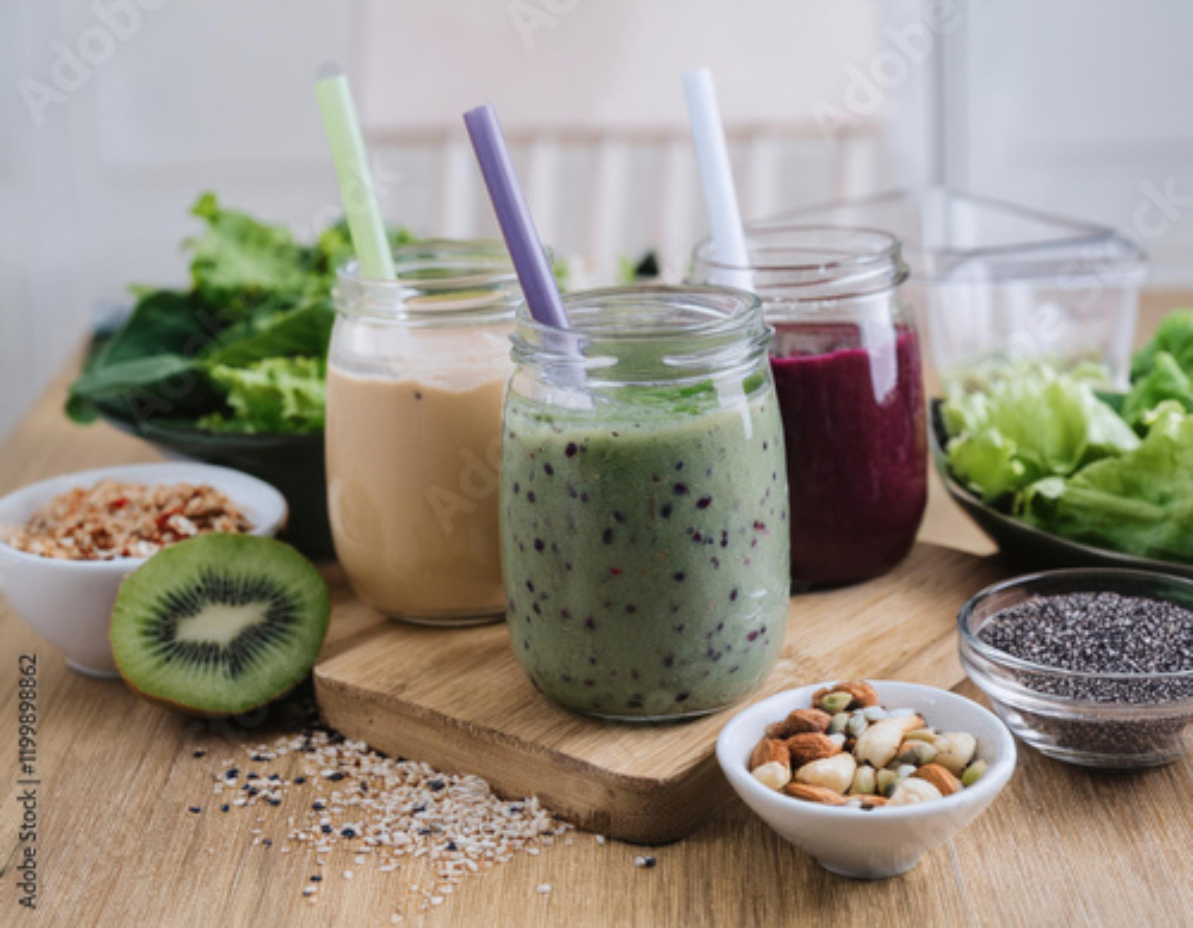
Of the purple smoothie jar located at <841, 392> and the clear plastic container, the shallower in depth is the purple smoothie jar.
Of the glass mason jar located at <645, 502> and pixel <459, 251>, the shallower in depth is the glass mason jar located at <645, 502>.
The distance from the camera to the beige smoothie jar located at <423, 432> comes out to 64.3 centimetres.
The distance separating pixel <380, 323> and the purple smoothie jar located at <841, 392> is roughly 14.7 centimetres.
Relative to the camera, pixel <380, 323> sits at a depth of 64.7 centimetres.
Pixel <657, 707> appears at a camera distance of 59.3 centimetres.
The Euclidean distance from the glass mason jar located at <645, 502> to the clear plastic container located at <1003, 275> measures 32.3 centimetres.
